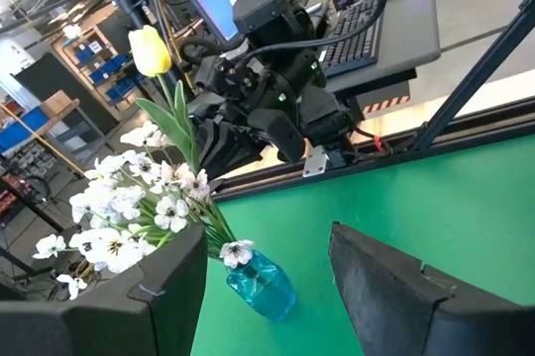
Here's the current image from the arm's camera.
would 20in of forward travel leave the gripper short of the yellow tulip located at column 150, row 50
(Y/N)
N
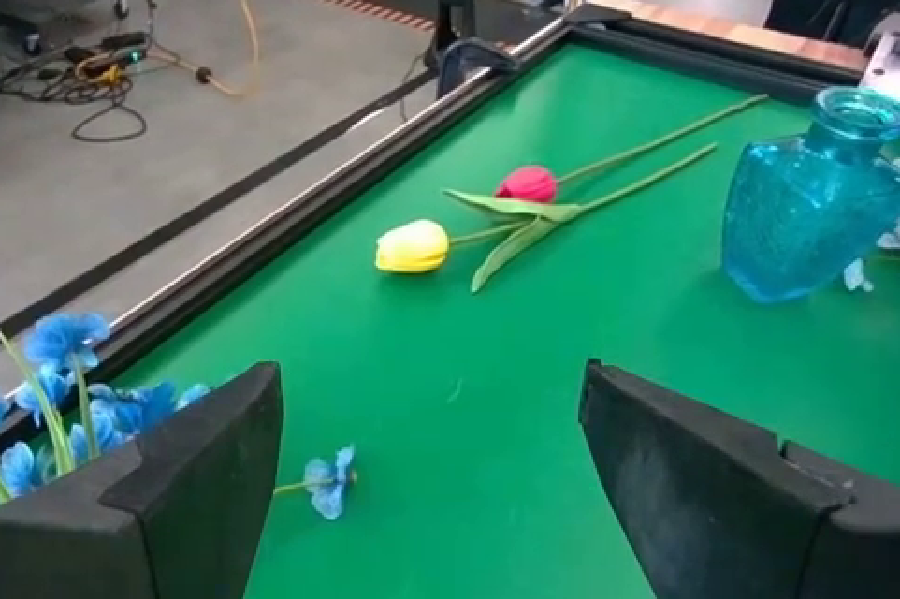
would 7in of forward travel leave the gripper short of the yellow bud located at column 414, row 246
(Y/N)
Y
